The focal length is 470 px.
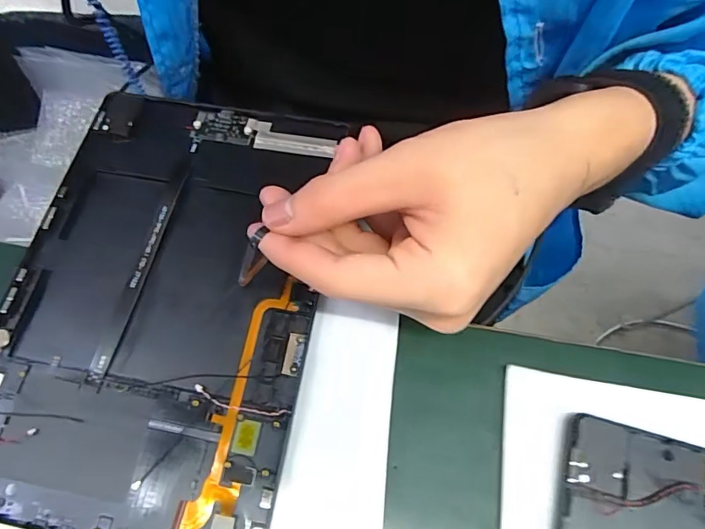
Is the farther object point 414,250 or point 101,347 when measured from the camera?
point 101,347

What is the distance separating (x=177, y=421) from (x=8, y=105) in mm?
618

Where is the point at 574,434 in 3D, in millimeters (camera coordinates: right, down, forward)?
(97, 75, 211)

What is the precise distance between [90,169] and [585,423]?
0.29m

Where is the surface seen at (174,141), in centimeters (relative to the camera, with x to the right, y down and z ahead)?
(-10.6, -7.2, 27.5)

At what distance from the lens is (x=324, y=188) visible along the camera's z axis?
18.5 centimetres

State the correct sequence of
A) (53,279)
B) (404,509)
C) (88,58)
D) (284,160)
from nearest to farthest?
(404,509) → (53,279) → (284,160) → (88,58)

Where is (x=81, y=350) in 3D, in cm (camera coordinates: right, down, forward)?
(-13.3, 4.2, 21.9)

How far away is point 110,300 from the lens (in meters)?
0.23

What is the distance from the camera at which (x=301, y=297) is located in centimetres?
23.2

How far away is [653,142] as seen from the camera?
21.8 centimetres

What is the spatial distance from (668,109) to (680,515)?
0.17 metres

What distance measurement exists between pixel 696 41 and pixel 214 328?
0.26m

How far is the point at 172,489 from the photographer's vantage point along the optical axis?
0.19 m

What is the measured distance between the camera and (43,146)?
561mm

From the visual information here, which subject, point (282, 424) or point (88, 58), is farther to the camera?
point (88, 58)

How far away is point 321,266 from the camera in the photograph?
0.18 meters

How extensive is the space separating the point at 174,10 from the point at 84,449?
9.50 inches

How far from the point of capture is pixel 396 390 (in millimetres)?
218

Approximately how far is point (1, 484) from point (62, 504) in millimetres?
30

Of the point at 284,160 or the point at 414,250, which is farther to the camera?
the point at 284,160

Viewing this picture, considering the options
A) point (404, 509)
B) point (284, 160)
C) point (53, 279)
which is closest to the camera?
point (404, 509)

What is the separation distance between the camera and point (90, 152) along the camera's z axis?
0.881 feet
